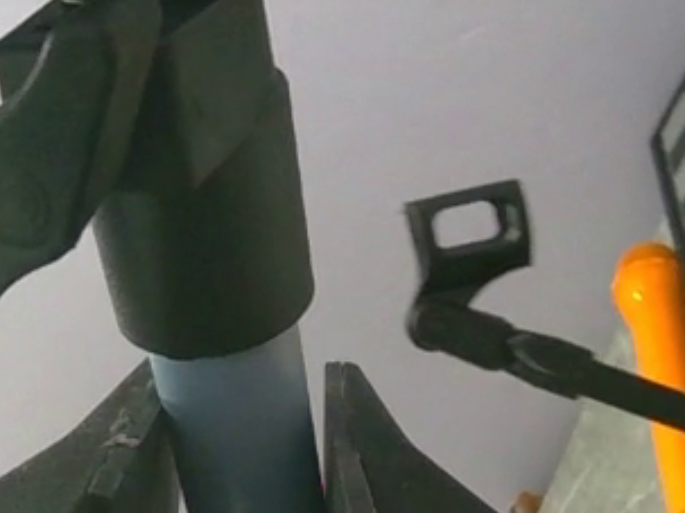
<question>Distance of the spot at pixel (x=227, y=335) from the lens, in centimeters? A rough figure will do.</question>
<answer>11 cm or so.</answer>
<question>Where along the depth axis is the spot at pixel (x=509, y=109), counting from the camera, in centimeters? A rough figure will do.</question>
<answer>Roughly 76 cm.</answer>
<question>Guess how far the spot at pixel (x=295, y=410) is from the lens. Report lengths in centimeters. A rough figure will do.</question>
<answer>Around 12 cm.</answer>
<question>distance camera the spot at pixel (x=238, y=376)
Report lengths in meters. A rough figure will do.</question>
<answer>Maybe 0.12 m.</answer>
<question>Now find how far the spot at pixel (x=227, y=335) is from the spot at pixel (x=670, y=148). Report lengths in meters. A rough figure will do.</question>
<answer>Roughly 0.64 m.</answer>
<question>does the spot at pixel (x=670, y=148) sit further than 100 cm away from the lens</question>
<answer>Nope</answer>
